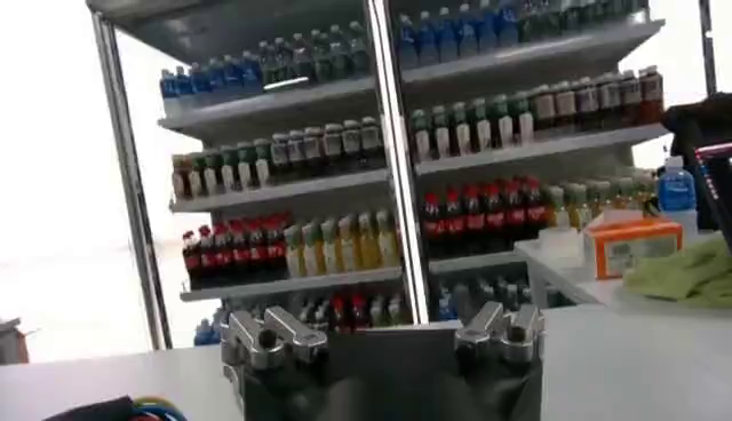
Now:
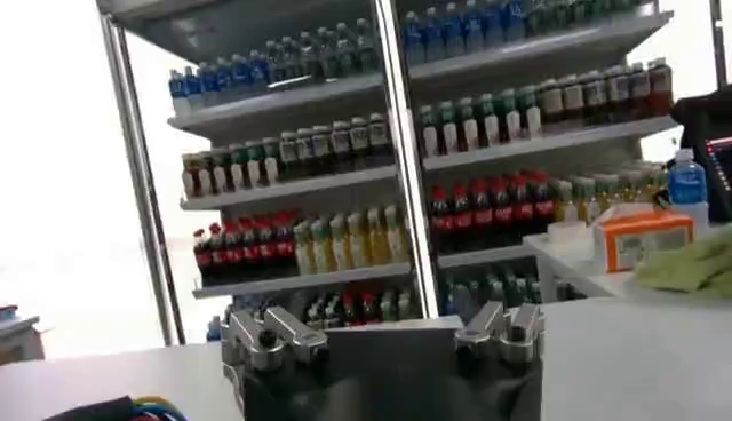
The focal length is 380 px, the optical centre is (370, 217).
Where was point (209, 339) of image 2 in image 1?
[197, 343]
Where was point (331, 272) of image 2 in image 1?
[321, 276]
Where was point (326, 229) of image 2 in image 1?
[317, 232]
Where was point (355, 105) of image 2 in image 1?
[349, 108]
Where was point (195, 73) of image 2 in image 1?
[186, 74]
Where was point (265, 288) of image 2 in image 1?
[255, 292]
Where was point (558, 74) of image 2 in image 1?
[551, 81]
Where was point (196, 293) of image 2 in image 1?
[184, 296]
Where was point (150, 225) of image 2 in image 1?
[138, 227]
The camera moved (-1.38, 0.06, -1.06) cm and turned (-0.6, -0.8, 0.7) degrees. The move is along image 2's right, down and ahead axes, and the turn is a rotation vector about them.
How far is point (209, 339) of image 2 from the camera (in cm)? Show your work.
In image 1: (197, 343)
Lens distortion: small
With the camera's turn undone = (197, 343) rotated by (0.6, 0.8, -0.7) degrees = (205, 340)
Disparity in x = 205 - 209 = -4 px, too small to triangulate
Estimated depth ~ 151.6 cm
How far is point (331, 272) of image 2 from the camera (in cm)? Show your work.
In image 1: (321, 276)
Lens distortion: small
With the camera's turn undone = (321, 276) rotated by (0.6, 0.8, -0.7) degrees = (327, 272)
Disparity in x = 327 - 331 = -4 px, too small to triangulate
Estimated depth ~ 141.6 cm
